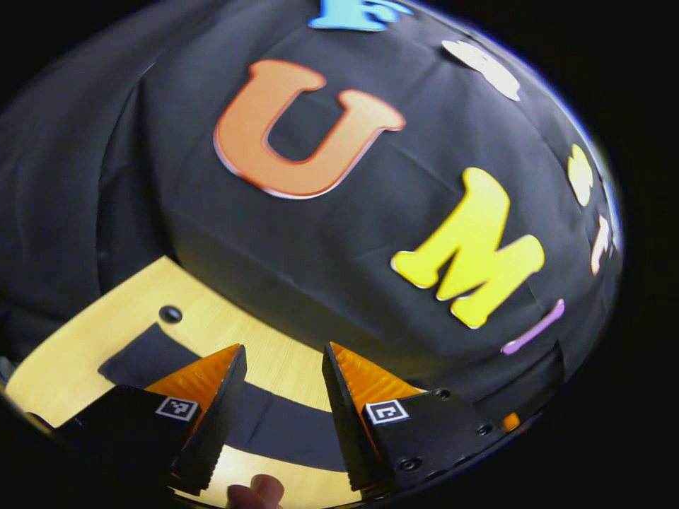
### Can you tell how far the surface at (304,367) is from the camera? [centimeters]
approx. 51.9cm

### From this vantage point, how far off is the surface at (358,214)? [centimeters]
approx. 41.4cm

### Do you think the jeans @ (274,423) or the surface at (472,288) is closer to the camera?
the jeans @ (274,423)

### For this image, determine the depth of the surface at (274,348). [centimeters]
approx. 51.3cm

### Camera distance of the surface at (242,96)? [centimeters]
approx. 32.0cm

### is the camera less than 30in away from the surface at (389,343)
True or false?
true

